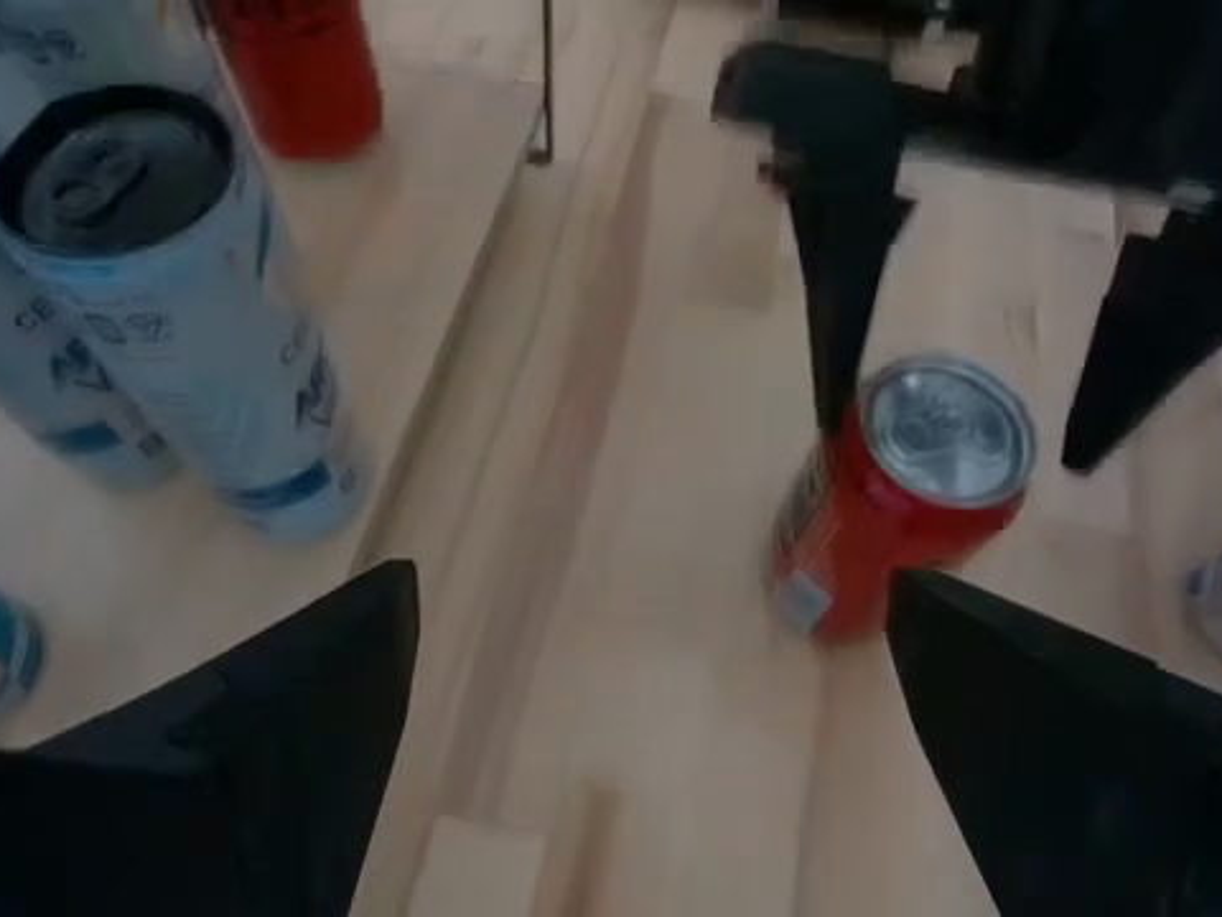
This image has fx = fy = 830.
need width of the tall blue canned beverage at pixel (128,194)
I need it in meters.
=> I'd put it at 0.052 m.
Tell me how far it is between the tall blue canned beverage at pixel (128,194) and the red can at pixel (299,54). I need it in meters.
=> I'd say 0.203 m.
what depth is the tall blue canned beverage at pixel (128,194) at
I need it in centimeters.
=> 18.2 cm, roughly.
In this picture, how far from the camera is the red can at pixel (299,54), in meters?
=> It's roughly 0.348 m from the lens.
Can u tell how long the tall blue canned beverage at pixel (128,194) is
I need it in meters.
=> Best guess, 0.151 m.
